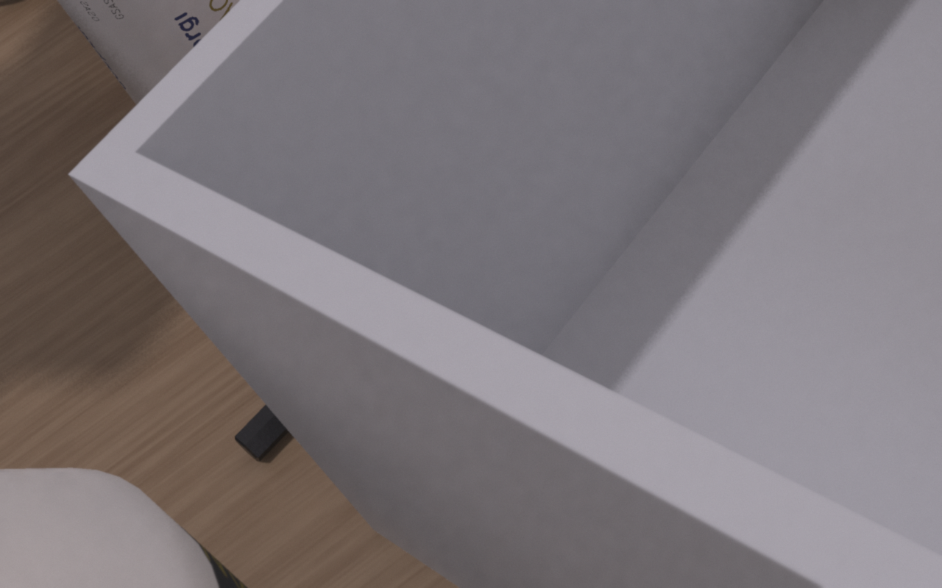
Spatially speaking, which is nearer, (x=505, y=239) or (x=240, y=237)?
(x=240, y=237)

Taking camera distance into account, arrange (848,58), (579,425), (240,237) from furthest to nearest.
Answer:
(848,58), (240,237), (579,425)

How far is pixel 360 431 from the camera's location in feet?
0.712

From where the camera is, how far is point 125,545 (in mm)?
188

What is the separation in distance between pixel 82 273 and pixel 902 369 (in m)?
0.226

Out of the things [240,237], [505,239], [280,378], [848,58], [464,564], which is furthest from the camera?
[848,58]

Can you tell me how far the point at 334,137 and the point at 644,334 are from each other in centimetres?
9.6

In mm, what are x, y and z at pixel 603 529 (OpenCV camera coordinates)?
(16, 29, 165)

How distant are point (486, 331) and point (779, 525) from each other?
1.71 inches

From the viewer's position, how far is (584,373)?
0.298m

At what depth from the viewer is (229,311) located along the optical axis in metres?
0.210

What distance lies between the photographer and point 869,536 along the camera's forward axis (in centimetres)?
12.9

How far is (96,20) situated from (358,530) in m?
0.141

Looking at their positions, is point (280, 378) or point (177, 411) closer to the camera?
point (280, 378)

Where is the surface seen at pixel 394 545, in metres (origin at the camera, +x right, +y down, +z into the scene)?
(-0.017, 0.054, 0.292)

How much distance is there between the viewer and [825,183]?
0.307 meters

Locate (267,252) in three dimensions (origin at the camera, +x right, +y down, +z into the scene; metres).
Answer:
(-0.027, -0.006, 0.182)

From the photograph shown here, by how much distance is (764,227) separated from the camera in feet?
1.001

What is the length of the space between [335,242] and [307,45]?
0.125ft

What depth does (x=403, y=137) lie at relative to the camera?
247 millimetres

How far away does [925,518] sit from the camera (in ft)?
0.826

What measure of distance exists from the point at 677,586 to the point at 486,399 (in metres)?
0.034
